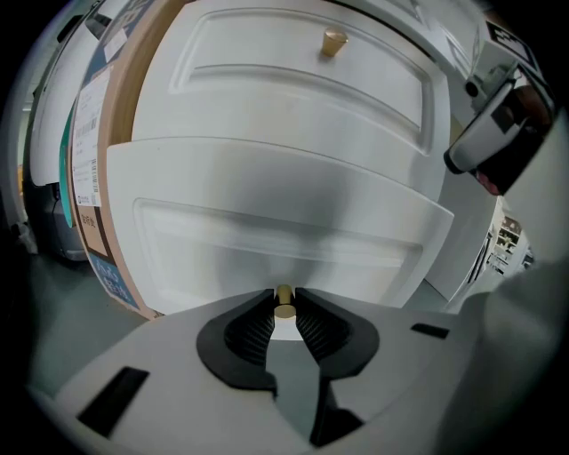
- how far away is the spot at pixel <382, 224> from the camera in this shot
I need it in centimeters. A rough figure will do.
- Around 13 centimeters.
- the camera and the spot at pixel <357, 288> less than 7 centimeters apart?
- nope
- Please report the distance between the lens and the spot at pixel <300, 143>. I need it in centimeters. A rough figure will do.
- The camera is 10 centimeters from the spot at pixel <300, 143>.
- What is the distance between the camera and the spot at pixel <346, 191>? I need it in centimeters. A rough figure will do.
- Its depth is about 11 centimeters.
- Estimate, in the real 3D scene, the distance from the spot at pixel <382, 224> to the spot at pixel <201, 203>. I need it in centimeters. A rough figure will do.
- Around 19 centimeters, point to point.
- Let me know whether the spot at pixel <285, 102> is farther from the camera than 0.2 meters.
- nope
